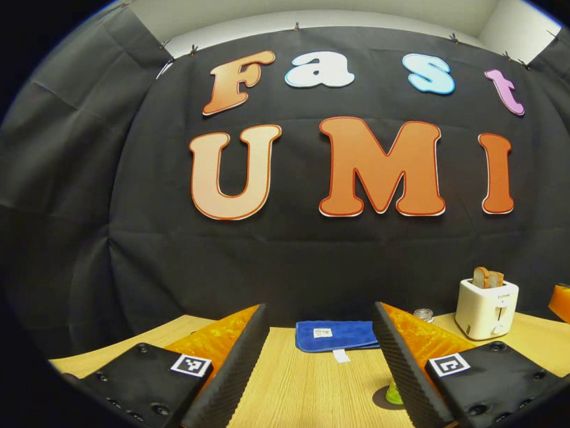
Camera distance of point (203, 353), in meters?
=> 0.082 m.
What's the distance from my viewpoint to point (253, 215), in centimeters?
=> Its depth is about 63.5 cm.
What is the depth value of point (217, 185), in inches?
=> That's 25.5 in.
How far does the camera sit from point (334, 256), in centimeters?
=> About 57.8 cm from the camera.
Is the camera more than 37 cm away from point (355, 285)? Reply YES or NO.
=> YES
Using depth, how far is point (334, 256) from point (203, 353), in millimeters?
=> It's about 528 mm.
